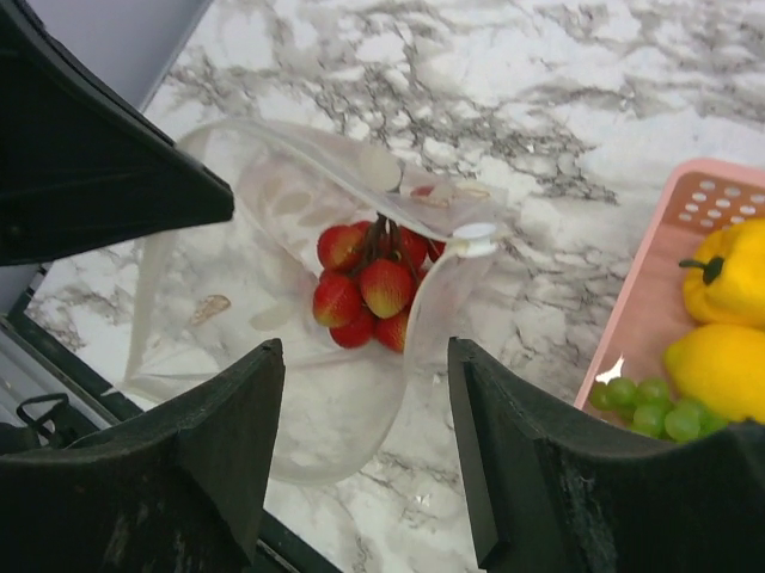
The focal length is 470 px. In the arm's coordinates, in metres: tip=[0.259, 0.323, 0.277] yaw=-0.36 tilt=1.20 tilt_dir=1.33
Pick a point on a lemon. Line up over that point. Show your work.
Lemon: at (715, 364)
Spot straight below the gripper: (473, 404)
Gap right in the image ~ 0.159 m
Gap up in the image ~ 0.014 m
Image right, in the arm's axes = (cos(yaw), sin(yaw)) = (cos(-0.36), sin(-0.36)) = (0.936, -0.352)
Image up, in the arm's axes = (-sin(yaw), cos(yaw)) = (0.352, 0.936)
Move = gap right * image right + gap up * image up = 0.159 * (0.936, -0.352) + 0.014 * (0.352, 0.936) = (0.154, -0.043) m
Goal = tip + move = (0.259, 0.323) + (0.154, -0.043) = (0.413, 0.280) m
Distance to move = sqrt(0.154**2 + (-0.043)**2) = 0.160 m
Already lined up (within 0.02 m)? 0.160 >= 0.02, so no
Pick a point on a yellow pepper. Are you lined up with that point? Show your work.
Yellow pepper: at (723, 285)
Spot straight below the gripper: (473, 404)
Gap right in the image ~ 0.171 m
Gap up in the image ~ 0.062 m
Image right, in the arm's axes = (cos(yaw), sin(yaw)) = (cos(-0.36), sin(-0.36)) = (0.936, -0.352)
Image up, in the arm's axes = (-sin(yaw), cos(yaw)) = (0.352, 0.936)
Move = gap right * image right + gap up * image up = 0.171 * (0.936, -0.352) + 0.062 * (0.352, 0.936) = (0.182, -0.002) m
Goal = tip + move = (0.259, 0.323) + (0.182, -0.002) = (0.441, 0.321) m
Distance to move = sqrt(0.182**2 + (-0.002)**2) = 0.182 m
Lined up (within 0.02 m)? 0.182 >= 0.02, so no
